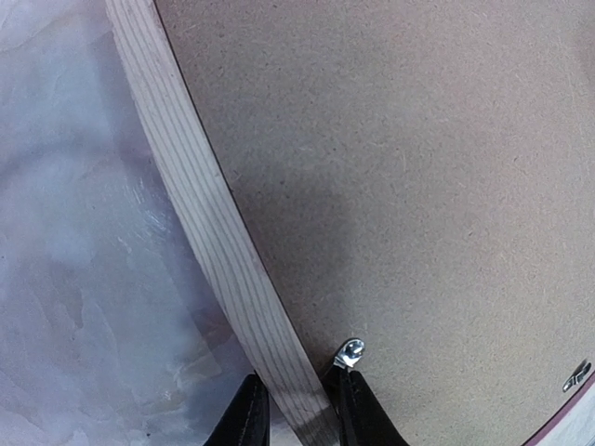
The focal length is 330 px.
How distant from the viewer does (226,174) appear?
0.083 meters

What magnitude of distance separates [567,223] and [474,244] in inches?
2.37

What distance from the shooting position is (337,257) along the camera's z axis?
0.295 ft

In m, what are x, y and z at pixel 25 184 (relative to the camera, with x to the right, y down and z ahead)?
(-0.090, -0.013, 0.082)

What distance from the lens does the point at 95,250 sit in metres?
0.087

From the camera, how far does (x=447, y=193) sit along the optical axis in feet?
0.315

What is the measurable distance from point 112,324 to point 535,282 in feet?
0.509

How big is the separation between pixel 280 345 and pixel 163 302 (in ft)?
0.128

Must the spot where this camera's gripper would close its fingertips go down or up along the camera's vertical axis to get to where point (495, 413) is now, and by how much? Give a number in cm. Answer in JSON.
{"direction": "down", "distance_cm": 3.1}

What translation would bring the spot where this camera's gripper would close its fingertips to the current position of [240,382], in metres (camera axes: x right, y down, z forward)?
(-0.020, 0.001, 0.003)

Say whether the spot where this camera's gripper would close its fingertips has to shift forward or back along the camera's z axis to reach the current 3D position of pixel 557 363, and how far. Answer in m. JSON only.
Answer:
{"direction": "forward", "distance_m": 0.020}

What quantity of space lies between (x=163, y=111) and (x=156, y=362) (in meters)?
0.076

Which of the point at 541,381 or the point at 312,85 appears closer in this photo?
the point at 312,85

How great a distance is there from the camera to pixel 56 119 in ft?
0.272

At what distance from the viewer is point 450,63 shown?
0.095m

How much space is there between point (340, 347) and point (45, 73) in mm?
133

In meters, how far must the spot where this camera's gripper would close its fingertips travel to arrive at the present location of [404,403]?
0.037

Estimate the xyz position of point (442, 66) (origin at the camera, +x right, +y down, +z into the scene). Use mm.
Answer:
(48, -53, 94)

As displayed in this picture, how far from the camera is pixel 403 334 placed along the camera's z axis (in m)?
0.095

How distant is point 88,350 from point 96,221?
43 mm

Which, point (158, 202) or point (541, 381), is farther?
point (541, 381)

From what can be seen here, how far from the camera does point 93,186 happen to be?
0.284 feet

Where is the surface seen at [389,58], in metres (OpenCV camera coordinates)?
(0.028, -0.051, 0.091)

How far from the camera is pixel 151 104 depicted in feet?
0.234
